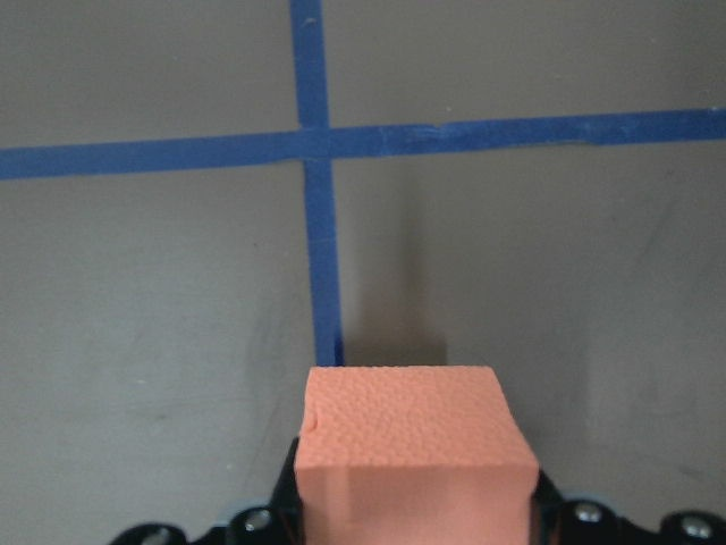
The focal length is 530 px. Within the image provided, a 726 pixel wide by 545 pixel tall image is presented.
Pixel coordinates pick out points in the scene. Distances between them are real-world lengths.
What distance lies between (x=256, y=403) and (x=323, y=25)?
13.0cm

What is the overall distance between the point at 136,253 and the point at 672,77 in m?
0.186

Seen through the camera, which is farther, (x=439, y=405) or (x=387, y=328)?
(x=387, y=328)

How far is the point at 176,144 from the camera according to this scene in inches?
6.85

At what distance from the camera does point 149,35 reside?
168mm

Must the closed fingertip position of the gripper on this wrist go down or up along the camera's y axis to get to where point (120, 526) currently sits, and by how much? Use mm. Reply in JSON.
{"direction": "down", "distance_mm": 38}

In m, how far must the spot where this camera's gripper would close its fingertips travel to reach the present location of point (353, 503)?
0.038

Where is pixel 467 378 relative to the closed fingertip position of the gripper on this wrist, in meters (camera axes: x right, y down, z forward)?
(0.020, -0.025, 0.005)

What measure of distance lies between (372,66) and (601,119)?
77 millimetres

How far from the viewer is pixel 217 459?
0.194m

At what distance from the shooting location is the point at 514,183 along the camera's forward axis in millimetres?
175

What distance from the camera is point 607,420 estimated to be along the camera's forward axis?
190mm

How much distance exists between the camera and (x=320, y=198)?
0.580ft

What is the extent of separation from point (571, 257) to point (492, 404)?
62mm

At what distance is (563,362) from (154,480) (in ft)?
0.510

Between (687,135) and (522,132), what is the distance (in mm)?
54

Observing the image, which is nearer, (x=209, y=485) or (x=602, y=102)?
(x=602, y=102)

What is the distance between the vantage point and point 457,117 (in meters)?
0.172

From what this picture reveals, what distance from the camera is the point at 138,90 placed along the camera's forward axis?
0.171 meters

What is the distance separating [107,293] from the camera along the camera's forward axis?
0.601 feet

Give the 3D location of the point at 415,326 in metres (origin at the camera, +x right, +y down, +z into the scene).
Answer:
(0.018, 0.018, 0.184)

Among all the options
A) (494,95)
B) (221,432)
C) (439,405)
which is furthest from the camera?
(221,432)

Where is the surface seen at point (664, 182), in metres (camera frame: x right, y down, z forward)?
(0.100, -0.031, 0.175)

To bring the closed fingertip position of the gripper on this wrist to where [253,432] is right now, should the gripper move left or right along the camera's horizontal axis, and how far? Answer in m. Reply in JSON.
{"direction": "left", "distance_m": 0.053}

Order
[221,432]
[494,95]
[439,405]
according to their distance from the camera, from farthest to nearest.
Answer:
1. [221,432]
2. [494,95]
3. [439,405]

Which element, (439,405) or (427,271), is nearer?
(439,405)

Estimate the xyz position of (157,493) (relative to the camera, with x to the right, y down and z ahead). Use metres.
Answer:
(-0.078, 0.082, 0.197)
